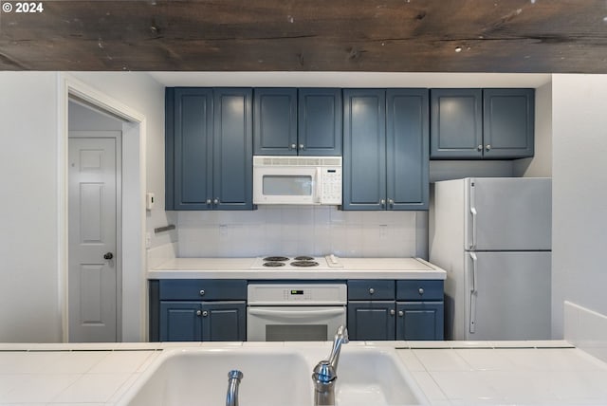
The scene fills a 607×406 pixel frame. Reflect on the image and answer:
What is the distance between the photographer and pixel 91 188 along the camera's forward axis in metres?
2.74

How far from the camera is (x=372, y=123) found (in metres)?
2.64

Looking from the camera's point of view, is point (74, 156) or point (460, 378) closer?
point (460, 378)

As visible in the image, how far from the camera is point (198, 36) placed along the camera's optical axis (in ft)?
2.03

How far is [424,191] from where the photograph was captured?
105 inches

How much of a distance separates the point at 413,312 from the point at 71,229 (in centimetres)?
302

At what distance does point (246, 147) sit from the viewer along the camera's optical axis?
8.61ft

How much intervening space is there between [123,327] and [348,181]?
6.82 feet

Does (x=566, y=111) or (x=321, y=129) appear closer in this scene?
(x=566, y=111)

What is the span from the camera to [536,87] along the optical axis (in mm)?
2621

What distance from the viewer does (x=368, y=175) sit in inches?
104

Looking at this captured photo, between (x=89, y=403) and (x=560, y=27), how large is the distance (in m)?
1.30

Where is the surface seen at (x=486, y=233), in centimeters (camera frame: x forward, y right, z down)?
(219, 131, 22)

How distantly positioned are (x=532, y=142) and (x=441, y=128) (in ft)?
2.58

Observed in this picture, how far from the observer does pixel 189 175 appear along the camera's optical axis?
2637 millimetres

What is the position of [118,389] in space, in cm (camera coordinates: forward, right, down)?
(79, -48, 48)

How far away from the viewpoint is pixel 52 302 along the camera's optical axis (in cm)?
135

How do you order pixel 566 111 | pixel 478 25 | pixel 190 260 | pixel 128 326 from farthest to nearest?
pixel 190 260 → pixel 128 326 → pixel 566 111 → pixel 478 25

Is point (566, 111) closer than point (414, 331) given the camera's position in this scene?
Yes

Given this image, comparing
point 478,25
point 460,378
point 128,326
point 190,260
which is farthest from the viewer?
point 190,260

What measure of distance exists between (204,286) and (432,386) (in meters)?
1.89

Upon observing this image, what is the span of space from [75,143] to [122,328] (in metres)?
1.70

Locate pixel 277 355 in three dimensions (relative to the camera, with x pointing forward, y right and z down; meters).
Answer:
(1.01, -0.09, 0.51)
